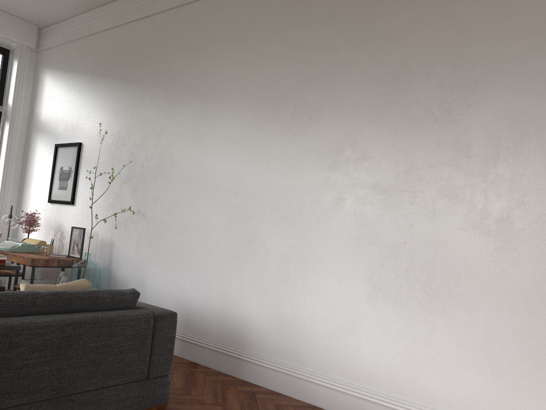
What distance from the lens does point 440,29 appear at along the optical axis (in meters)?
3.36

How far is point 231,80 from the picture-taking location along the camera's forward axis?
4587 mm

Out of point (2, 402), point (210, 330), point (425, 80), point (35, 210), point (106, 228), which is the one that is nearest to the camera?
point (2, 402)

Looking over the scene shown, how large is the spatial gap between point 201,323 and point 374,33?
2964mm

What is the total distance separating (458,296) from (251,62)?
2768mm

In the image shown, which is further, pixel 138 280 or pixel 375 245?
pixel 138 280

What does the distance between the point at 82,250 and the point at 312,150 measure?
3.18 metres

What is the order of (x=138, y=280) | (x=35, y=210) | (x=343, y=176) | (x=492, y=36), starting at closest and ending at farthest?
(x=492, y=36)
(x=343, y=176)
(x=138, y=280)
(x=35, y=210)

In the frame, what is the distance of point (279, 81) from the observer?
4214 millimetres

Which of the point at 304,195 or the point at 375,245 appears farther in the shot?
the point at 304,195

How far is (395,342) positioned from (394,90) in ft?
6.03

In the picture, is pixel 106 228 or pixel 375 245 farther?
pixel 106 228

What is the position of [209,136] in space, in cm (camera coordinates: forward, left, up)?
(469, 63, 78)

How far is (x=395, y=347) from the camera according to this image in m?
3.32

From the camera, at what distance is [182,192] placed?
15.9ft

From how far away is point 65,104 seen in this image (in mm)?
6501

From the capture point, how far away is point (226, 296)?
14.2 ft

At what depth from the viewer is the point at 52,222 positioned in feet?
21.0

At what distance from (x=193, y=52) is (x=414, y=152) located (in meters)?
2.74

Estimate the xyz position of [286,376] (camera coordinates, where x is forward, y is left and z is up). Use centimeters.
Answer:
(383, -11, -131)

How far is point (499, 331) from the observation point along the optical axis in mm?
2929

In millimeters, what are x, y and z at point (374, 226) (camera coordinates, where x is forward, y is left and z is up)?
(3516, -751, -80)

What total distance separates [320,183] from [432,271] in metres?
1.13
